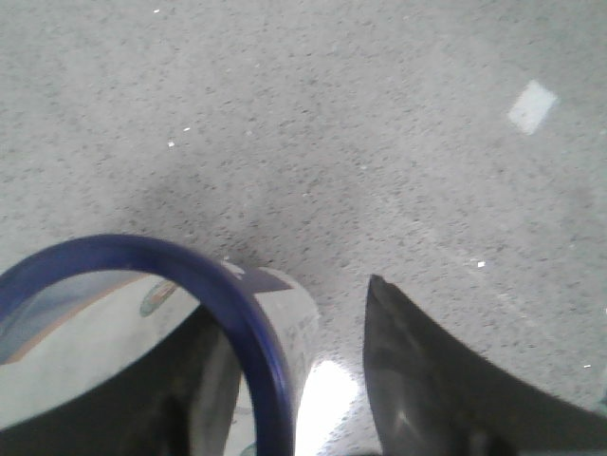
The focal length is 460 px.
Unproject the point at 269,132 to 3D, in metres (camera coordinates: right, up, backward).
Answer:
(-0.026, 0.056, -0.351)

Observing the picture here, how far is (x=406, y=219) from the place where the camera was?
13.66 inches

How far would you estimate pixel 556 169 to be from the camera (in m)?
0.378

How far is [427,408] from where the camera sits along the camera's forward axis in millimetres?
78

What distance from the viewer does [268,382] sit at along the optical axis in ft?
0.300

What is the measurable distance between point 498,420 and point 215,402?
0.183ft

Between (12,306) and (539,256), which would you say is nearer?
(12,306)

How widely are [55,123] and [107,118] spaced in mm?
35

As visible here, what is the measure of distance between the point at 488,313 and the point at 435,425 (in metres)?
0.289

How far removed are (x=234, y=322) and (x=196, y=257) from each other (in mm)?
15

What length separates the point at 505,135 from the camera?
0.380 m

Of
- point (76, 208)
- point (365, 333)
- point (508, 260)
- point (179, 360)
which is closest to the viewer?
point (179, 360)

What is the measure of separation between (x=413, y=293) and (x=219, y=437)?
25.5 cm

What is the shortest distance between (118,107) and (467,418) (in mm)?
333

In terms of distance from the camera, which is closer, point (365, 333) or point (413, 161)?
point (365, 333)

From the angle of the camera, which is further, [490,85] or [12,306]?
[490,85]

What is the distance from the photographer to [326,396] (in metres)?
0.305

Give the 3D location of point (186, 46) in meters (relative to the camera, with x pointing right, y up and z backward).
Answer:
(-0.091, 0.124, -0.361)

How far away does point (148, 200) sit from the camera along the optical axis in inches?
12.75

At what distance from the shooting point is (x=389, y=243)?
0.340 metres

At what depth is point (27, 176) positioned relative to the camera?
317 mm

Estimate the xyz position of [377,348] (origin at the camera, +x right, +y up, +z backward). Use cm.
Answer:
(1.7, -3.3, -10.8)

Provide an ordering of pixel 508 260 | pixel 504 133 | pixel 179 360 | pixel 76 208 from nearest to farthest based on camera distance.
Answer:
pixel 179 360
pixel 76 208
pixel 508 260
pixel 504 133
